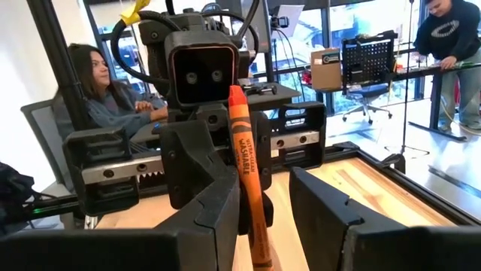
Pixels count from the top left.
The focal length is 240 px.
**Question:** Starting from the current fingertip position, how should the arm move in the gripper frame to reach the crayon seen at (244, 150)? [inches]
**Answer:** 0.4 inches left, 0.6 inches up, 0.1 inches back

